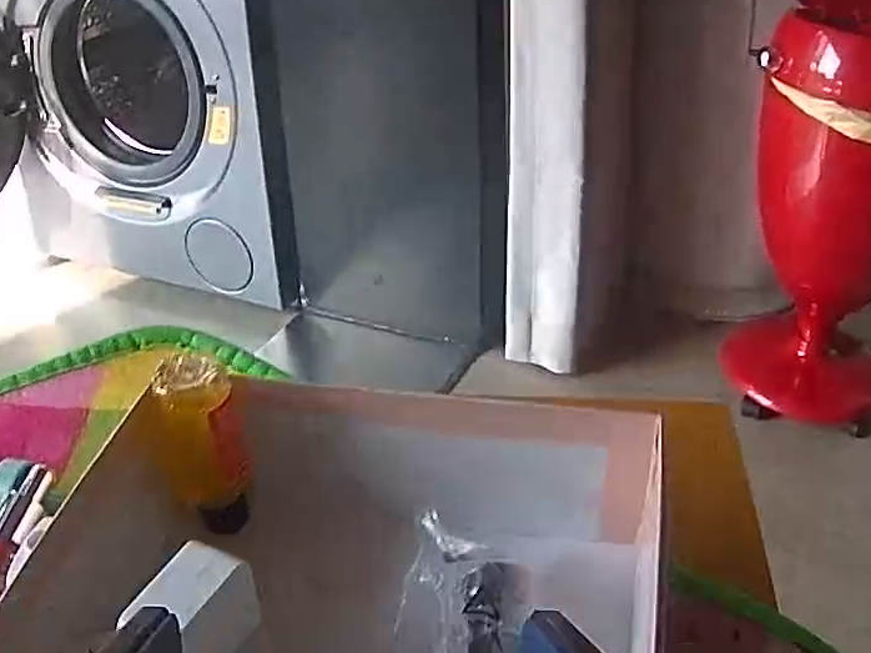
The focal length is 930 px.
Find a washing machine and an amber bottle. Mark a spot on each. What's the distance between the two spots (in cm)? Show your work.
Washing machine: at (136, 91), depth ≈ 149.5 cm
Amber bottle: at (199, 447), depth ≈ 35.4 cm
Difference across the image ≈ 62.9 cm
Depth difference = 149.5 - 35.4 = 114.1 cm
Distance = sqrt(difference across the image^2 + depth difference^2) = sqrt(62.9^2 + 114.1^2) = 130.3 cm
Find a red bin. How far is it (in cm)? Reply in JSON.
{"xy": [841, 154], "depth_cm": 93.6}
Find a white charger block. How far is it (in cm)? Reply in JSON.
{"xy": [205, 616], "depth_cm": 27.7}
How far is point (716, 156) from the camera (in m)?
1.254
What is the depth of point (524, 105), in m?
1.119
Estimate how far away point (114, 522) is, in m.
0.332
